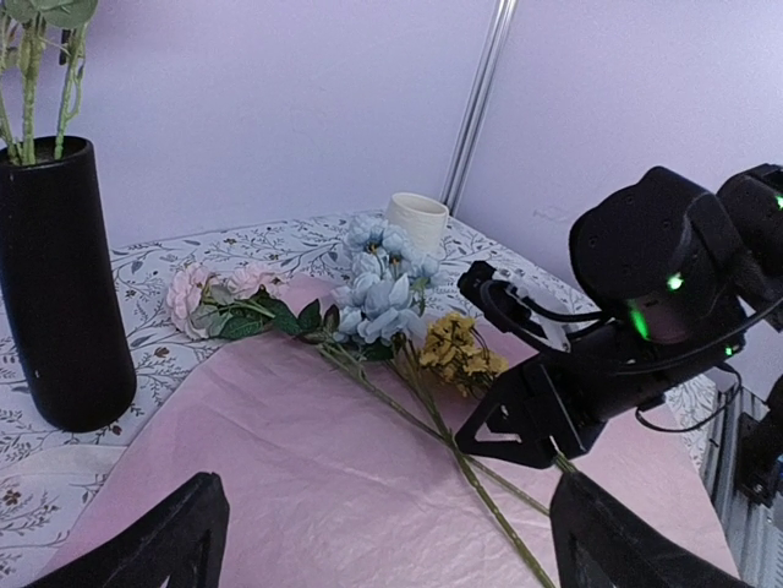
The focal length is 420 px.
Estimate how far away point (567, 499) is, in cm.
8.5
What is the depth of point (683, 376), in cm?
18.9
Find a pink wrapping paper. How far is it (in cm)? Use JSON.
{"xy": [344, 495], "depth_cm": 28.6}
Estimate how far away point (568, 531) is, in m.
0.082
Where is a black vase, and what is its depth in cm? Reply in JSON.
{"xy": [55, 268], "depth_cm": 19.8}
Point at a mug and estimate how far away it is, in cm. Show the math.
Position in the image: (417, 213)
Opposite edges: (386, 211), (444, 231)
Apparent size = sqrt((444 - 386)^2 + (231 - 211)^2) = 61 px
Physical size: about 9.4 cm
Distance = focal length * physical size / apparent size = 420 * 9.4 / 61 = 64.7 cm
